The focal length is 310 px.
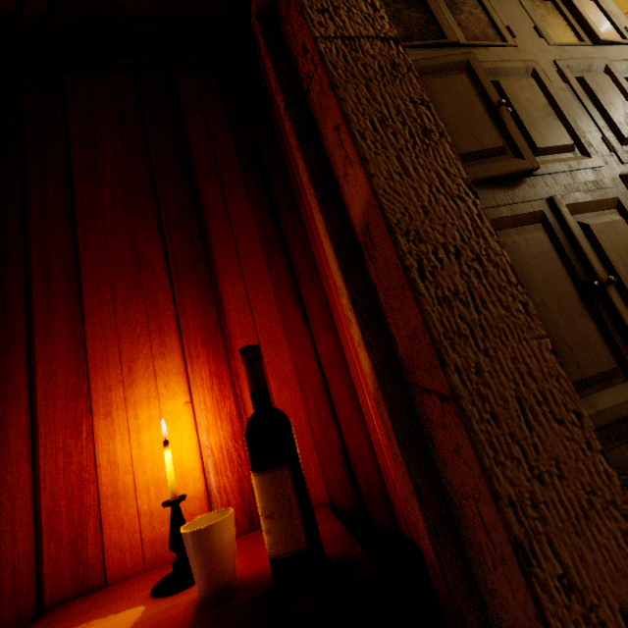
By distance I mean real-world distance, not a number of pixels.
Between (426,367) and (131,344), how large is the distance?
979 millimetres

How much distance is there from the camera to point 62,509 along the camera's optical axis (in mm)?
907

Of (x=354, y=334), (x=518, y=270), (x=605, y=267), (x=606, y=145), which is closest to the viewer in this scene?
(x=354, y=334)

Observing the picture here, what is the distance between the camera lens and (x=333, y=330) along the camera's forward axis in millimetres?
1218

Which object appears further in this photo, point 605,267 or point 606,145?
point 606,145

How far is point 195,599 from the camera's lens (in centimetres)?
65

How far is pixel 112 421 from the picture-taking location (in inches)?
39.3

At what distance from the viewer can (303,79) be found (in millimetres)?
814

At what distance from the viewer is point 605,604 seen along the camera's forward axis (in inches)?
17.1

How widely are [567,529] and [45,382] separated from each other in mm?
1345

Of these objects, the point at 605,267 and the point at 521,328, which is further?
the point at 605,267

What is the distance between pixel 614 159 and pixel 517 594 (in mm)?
1290

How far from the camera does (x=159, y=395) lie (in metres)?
1.04

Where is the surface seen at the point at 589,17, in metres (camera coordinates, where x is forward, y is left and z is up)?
(1.27, -1.11, 1.20)

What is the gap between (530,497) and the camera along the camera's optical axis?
46 cm

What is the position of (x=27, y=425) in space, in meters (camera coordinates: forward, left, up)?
(0.96, 0.87, -0.34)

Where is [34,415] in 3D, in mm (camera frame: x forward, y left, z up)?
(969, 862, -313)

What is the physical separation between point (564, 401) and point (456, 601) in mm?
385

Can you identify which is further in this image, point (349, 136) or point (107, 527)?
point (107, 527)

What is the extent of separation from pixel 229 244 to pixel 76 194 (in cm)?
62

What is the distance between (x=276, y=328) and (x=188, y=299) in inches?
13.3

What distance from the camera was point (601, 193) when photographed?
3.11 feet

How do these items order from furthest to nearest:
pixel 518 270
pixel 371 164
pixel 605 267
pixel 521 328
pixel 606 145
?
pixel 606 145, pixel 605 267, pixel 518 270, pixel 371 164, pixel 521 328
